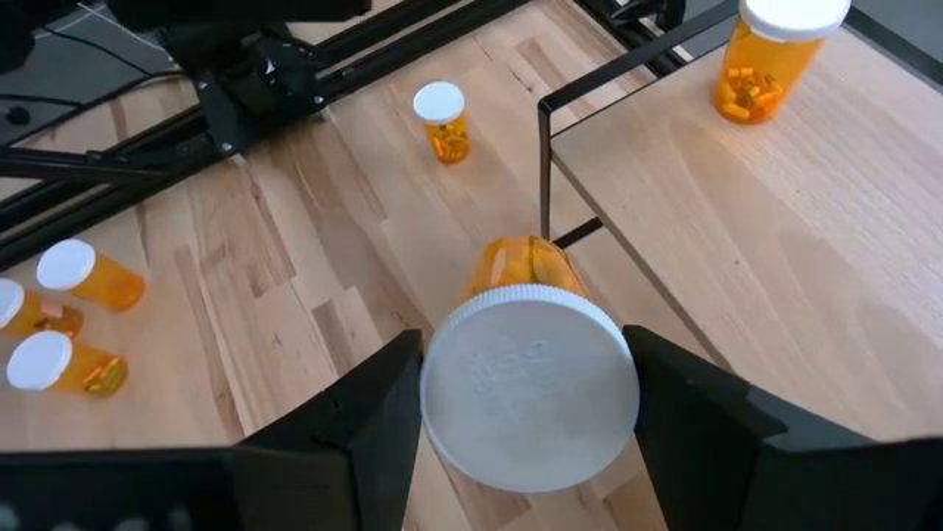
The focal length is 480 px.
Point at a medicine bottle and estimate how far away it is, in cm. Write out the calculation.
Pixel: (532, 387)
Edges: (445, 319), (631, 435)
Span in pixels = sqrt((631 - 445)^2 + (435 - 319)^2) = 219 px
Actual span: about 4.3 cm
Distance = focal length * actual span / span in pixels = 480 * 4.3 / 219 = 9.4 cm
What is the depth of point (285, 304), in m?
0.428
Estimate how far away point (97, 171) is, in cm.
45.3
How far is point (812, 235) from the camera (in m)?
0.237
